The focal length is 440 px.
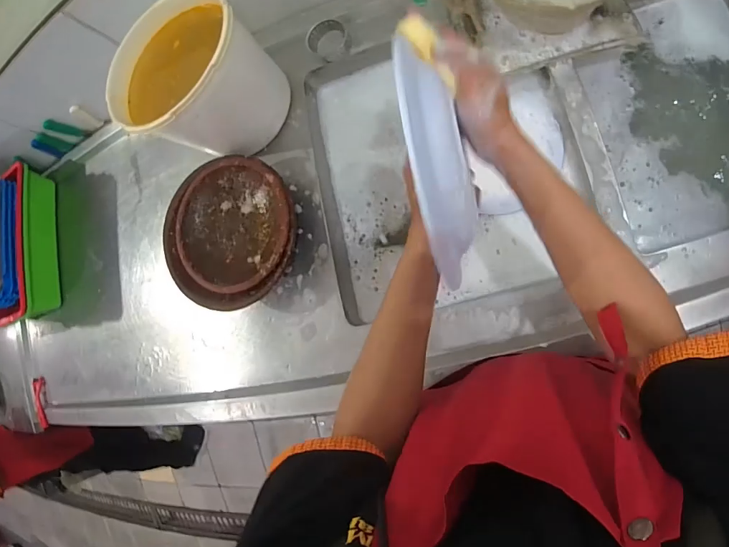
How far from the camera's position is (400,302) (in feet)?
1.467

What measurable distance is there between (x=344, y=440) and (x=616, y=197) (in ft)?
1.611

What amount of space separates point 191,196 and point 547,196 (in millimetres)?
557

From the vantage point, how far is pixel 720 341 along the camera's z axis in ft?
0.882

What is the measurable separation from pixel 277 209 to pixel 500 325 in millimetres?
362

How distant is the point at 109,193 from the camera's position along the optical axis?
0.898 m

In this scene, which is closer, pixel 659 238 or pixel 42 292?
pixel 659 238

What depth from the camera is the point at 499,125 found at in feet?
1.128

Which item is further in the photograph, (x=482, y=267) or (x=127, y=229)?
(x=127, y=229)

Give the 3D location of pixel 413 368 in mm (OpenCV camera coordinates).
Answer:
(49, 99, 450)

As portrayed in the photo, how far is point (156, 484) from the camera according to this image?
1.908 m

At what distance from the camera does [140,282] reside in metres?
0.851

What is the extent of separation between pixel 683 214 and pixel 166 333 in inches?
38.48

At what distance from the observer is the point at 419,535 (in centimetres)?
23.2

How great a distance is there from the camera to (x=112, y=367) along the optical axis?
88.0 centimetres

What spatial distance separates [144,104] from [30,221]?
594 mm

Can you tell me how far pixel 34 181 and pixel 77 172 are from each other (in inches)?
5.22

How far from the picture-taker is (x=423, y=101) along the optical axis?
29.2 centimetres

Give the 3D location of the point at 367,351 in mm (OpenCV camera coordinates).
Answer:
(3, 79, 447)

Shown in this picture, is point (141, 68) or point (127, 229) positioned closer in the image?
point (141, 68)

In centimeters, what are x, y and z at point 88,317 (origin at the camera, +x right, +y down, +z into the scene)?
(-67.2, 11.3, 91.4)
